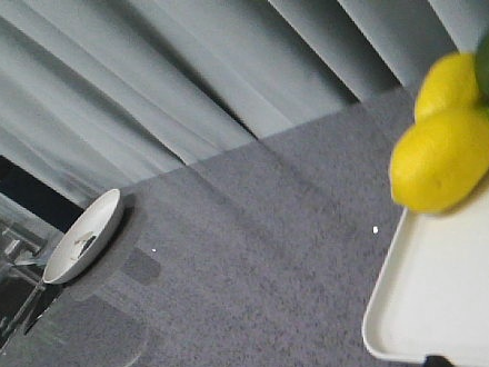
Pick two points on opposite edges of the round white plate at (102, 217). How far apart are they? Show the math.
Actual size ≈ 20.7 cm
Edge pixels: (49, 283), (120, 196)
Size in the image = √((120 − 49)² + (283 − 196)²) = 112 px
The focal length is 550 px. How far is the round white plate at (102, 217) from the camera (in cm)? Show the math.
Depth = focal length × actual size / size in the image = 550 × 20.7 / 112 = 101.7 cm
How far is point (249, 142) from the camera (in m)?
0.80
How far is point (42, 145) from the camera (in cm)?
114.9
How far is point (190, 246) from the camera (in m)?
0.72
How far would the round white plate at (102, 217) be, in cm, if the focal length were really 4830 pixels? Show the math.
Depth = focal length × actual size / size in the image = 4830 × 20.7 / 112 = 892.7 cm
